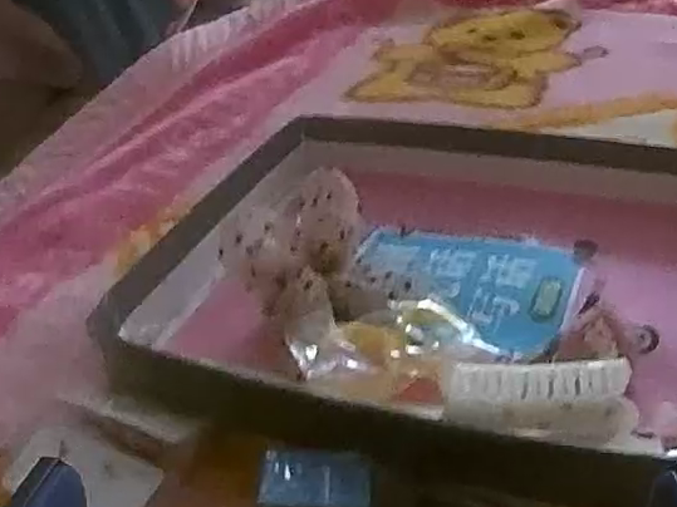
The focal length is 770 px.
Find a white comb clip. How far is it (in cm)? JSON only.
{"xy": [572, 395], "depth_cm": 27.5}
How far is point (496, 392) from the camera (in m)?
0.282
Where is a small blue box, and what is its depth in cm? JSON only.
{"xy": [313, 492], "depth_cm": 27.2}
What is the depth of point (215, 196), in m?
0.436
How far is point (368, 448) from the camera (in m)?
0.298
